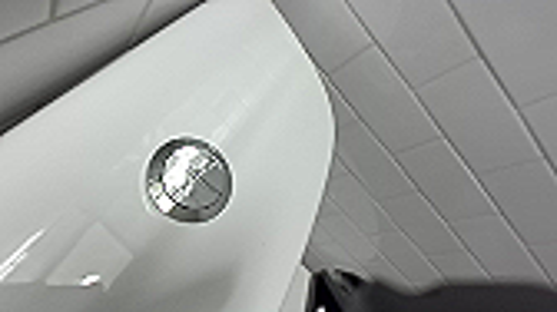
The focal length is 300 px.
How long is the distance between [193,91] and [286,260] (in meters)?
0.15

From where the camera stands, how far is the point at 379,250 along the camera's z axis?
590mm

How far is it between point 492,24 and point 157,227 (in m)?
0.36

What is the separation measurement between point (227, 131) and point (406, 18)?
0.25 meters

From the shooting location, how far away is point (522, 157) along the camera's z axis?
1.180 feet

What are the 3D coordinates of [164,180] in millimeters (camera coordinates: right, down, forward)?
(-72, 11, 195)

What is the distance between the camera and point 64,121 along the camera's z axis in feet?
0.56

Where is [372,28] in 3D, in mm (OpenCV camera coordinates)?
(117, -161, 352)

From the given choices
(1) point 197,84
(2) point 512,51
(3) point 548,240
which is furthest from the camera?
(3) point 548,240

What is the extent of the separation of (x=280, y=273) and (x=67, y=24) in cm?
21.2

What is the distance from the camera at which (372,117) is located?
0.42 meters

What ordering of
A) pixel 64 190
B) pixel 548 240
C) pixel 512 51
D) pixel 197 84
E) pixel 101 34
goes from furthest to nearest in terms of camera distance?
1. pixel 548 240
2. pixel 512 51
3. pixel 197 84
4. pixel 101 34
5. pixel 64 190

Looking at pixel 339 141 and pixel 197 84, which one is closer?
pixel 197 84

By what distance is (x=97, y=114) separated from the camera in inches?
7.17

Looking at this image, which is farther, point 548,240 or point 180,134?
point 548,240

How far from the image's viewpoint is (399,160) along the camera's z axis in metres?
0.44

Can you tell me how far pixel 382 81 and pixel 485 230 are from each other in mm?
282

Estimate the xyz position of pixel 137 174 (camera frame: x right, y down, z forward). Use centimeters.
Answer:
(-8.6, 0.6, 18.6)

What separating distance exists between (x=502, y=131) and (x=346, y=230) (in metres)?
0.33

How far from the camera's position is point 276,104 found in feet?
0.94

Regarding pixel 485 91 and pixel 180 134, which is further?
pixel 485 91

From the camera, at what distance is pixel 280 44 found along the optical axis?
12.72 inches

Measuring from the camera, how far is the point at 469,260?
1.637ft
